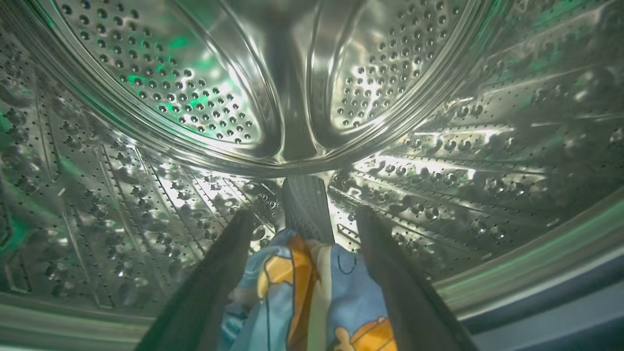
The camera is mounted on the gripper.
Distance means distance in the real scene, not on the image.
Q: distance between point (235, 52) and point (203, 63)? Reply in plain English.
4.3 centimetres or so.
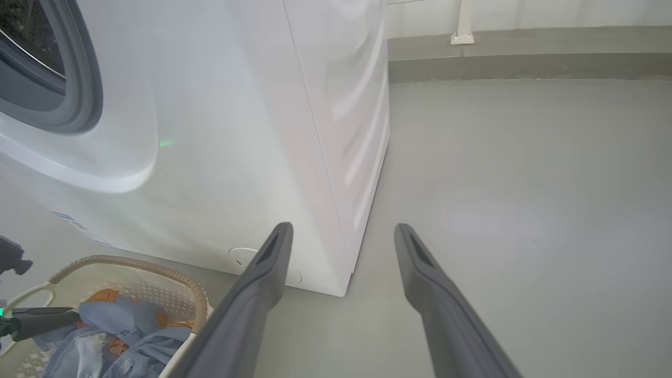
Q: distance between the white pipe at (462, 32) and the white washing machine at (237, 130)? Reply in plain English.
95.0 centimetres or so.
